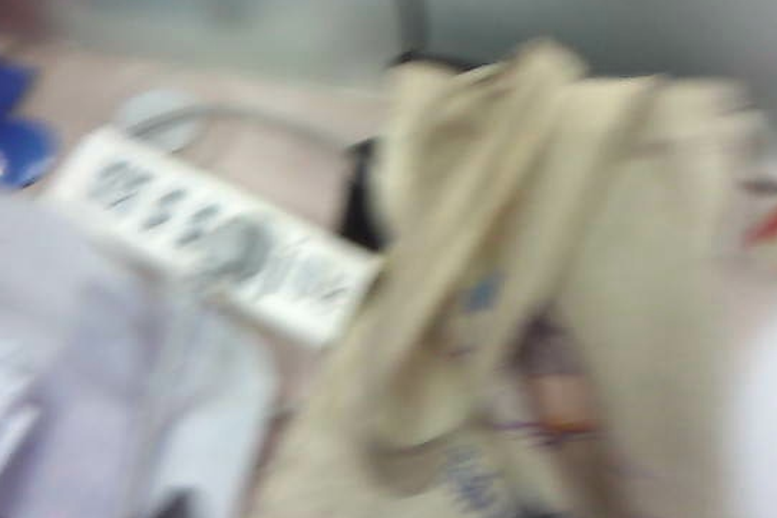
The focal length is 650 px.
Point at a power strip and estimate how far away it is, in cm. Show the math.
Pixel: (138, 198)
Edge pixels: (66, 163), (355, 307)
Size in the image = √((355 - 66)² + (307 - 163)²) = 323 px
Real size ≈ 19.5 cm
Depth = focal length × real size / size in the image = 650 × 19.5 / 323 = 39.2 cm
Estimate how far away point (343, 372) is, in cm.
39.7
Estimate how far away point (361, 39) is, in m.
0.433
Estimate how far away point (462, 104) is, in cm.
34.2
